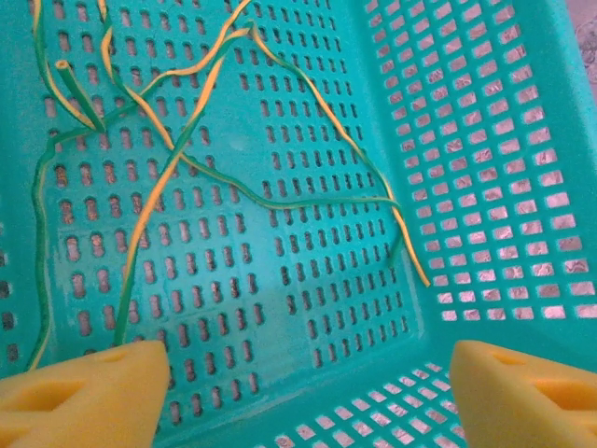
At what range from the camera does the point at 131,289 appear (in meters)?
0.153

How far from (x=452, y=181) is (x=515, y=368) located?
6.77 inches

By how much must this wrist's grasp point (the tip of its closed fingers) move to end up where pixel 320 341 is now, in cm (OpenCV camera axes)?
(0.8, 2.6, 9.8)

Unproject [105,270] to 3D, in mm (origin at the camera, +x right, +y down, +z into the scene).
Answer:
(-82, 19, 151)

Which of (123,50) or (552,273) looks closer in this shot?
(123,50)

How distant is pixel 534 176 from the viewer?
0.641 feet

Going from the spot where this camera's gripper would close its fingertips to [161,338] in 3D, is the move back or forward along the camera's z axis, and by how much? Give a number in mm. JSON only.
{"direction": "forward", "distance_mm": 64}

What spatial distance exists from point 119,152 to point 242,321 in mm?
94

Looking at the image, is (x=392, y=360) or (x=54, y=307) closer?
(x=54, y=307)

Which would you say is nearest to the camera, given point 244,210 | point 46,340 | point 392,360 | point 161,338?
point 46,340

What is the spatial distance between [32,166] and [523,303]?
250 millimetres

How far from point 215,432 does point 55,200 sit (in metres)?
0.119

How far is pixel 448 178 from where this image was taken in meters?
0.230

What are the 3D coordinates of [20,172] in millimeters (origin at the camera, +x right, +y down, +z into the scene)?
(-110, -20, 141)

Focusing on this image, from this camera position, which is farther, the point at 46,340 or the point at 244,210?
the point at 244,210

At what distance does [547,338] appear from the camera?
0.193m

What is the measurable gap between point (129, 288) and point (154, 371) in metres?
0.074

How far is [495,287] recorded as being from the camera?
21.6 centimetres

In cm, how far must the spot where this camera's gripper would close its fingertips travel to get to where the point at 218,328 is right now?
8.6

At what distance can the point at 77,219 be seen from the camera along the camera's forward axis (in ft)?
0.487

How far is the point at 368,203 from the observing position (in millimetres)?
224

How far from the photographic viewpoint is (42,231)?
14.1 cm

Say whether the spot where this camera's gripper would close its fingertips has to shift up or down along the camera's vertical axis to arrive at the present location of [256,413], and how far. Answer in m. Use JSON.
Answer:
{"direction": "down", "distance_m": 0.052}

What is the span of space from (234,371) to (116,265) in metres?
0.071

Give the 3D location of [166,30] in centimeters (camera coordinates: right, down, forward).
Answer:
(-6.9, -9.8, 18.2)

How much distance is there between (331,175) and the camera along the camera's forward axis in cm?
21.3

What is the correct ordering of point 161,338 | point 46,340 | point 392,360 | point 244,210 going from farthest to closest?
point 392,360, point 244,210, point 161,338, point 46,340
